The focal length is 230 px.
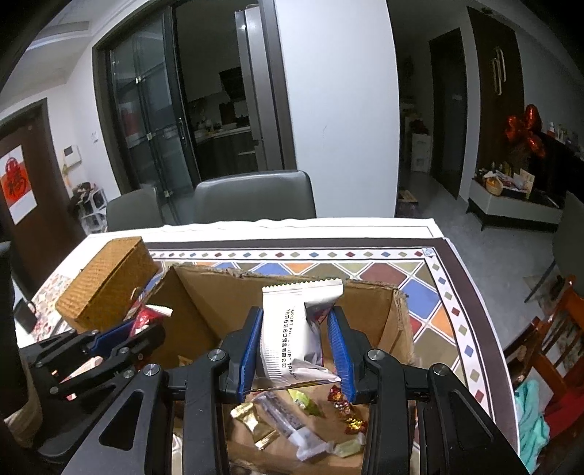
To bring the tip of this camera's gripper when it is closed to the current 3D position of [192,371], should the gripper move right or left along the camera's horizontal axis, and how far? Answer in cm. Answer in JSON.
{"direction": "left", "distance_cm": 3.7}

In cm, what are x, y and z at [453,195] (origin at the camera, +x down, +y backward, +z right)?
(-68.0, -218.3, 192.5)

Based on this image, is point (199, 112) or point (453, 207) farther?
point (199, 112)

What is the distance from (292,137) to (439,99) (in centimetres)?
255.9

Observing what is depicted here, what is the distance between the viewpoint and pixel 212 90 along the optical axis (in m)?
2.669

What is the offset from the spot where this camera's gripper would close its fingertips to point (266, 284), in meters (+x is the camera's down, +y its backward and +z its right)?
(-0.008, -0.069, -0.027)

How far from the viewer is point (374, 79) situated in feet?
2.798

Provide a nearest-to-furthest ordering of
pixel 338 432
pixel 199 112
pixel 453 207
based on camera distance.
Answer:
pixel 338 432 < pixel 453 207 < pixel 199 112

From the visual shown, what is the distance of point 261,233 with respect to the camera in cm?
54.1

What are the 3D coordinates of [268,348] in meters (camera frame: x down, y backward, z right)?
(0.044, -0.096, -0.012)

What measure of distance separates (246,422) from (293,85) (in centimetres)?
129.4

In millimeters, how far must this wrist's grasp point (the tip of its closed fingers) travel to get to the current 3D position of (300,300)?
18

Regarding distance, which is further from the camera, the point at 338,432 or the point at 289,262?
the point at 289,262

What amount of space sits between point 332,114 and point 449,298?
1070 mm

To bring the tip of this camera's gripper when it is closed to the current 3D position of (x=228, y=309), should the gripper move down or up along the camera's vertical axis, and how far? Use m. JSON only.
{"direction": "down", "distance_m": 0.028}

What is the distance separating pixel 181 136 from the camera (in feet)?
4.113

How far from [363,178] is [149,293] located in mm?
1246

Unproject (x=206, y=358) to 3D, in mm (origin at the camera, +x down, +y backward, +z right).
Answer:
(39, -72, -33)

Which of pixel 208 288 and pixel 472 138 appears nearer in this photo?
pixel 208 288

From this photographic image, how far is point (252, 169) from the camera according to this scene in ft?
10.596

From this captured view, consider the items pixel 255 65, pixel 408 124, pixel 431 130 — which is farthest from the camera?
pixel 408 124

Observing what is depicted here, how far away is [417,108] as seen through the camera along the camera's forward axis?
262.6 cm

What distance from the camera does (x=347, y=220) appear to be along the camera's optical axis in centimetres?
54.7

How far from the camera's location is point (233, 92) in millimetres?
2763

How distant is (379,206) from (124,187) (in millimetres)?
2042

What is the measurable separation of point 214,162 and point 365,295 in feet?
11.880

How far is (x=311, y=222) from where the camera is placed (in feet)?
1.824
